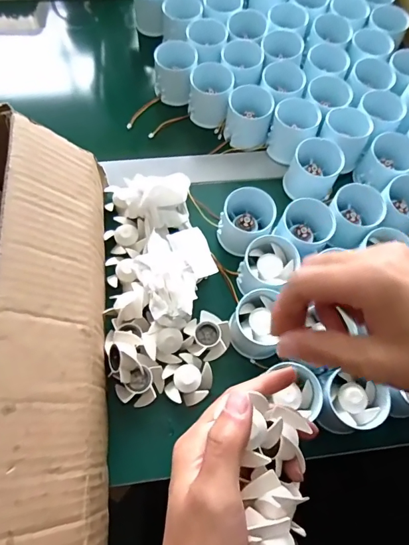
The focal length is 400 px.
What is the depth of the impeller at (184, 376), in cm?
36.5
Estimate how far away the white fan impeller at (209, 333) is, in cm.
38.4
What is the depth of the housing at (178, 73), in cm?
49.8
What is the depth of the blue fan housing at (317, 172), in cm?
44.5
